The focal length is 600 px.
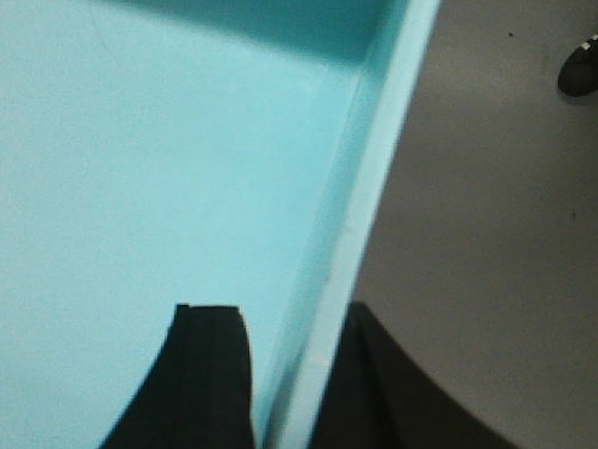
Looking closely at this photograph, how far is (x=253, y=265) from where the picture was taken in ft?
0.675

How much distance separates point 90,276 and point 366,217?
0.115 m

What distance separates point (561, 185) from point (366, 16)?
1135 mm

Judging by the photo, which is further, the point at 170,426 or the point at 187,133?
the point at 187,133

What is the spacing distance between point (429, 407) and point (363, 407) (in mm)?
10

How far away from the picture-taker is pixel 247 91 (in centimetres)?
19.9

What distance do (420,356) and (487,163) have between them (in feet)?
1.314

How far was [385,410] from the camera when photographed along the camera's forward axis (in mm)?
83

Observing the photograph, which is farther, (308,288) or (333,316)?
(308,288)

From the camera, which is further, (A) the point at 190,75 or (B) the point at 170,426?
(A) the point at 190,75

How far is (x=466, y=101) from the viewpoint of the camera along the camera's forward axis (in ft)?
4.031

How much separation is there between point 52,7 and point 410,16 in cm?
12.4

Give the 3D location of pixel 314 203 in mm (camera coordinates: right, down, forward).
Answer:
(5, -7, 210)

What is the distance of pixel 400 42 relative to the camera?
13.3cm

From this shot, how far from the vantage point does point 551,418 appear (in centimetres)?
118.5

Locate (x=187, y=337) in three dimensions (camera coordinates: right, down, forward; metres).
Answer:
(-0.019, 0.019, 0.100)

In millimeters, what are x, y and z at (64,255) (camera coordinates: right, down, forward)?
(-78, 11, 197)

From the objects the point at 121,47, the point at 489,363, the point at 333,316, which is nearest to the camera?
the point at 333,316

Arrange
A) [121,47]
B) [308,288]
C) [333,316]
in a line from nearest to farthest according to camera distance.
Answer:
[333,316], [308,288], [121,47]

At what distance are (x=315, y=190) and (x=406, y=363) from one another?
120mm

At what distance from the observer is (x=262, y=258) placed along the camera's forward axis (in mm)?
207

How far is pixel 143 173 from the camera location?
0.642 ft

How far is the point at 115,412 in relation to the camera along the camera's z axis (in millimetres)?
212
